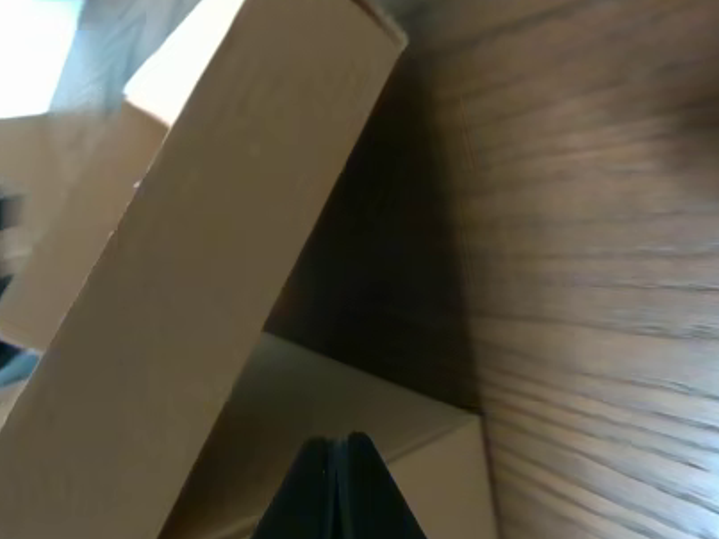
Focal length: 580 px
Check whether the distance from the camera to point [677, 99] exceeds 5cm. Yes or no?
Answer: yes
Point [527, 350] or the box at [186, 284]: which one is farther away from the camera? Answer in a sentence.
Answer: Comparing point [527, 350] with the box at [186, 284], the object at greater depth is point [527, 350].
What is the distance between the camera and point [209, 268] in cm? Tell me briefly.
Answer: The image puts point [209, 268] at a depth of 11.8cm.
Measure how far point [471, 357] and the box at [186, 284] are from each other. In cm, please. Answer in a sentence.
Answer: A straight line from point [471, 357] to the box at [186, 284] would be 8.6cm long.
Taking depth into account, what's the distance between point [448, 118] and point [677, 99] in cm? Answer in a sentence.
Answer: The vector from point [448, 118] to point [677, 99] has a length of 5.8cm.
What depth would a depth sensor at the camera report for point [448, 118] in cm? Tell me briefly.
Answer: In camera coordinates, point [448, 118] has a depth of 14.9cm.
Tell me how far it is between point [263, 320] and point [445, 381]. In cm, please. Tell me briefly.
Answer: The Euclidean distance from point [263, 320] to point [445, 381] measures 7.4cm.
